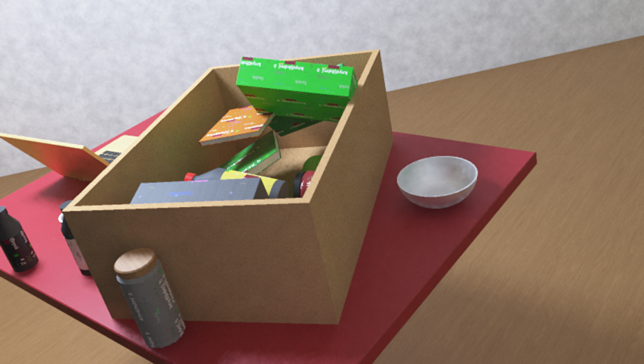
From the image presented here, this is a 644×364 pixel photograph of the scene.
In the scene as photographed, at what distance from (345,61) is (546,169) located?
160.4cm

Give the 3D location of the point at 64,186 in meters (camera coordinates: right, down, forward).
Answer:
(-0.645, 0.010, 1.577)

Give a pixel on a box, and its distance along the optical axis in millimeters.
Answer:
(297, 88), 1120 millimeters

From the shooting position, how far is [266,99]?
47.06 inches

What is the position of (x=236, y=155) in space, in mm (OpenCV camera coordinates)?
(-186, -57, 1369)

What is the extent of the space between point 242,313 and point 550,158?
2097mm

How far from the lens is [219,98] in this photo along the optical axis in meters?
1.471

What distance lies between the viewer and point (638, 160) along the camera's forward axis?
2596 millimetres

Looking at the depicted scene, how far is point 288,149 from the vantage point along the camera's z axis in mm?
1504

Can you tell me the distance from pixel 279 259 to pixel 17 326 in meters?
1.929

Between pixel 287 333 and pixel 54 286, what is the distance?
0.512 m

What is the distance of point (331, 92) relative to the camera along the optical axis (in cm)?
110.9

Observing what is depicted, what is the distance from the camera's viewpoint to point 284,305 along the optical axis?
96.0 centimetres

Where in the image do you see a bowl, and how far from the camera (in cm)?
(437,181), 123.6 cm

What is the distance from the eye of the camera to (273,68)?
1136mm

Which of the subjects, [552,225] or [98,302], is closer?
[98,302]

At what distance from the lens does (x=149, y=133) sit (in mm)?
1184

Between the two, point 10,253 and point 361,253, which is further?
point 10,253

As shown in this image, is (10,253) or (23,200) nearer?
(10,253)

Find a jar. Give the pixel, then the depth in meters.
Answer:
(149, 297), 0.931 meters

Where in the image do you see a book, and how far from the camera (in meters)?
[238, 126], 1.240 meters
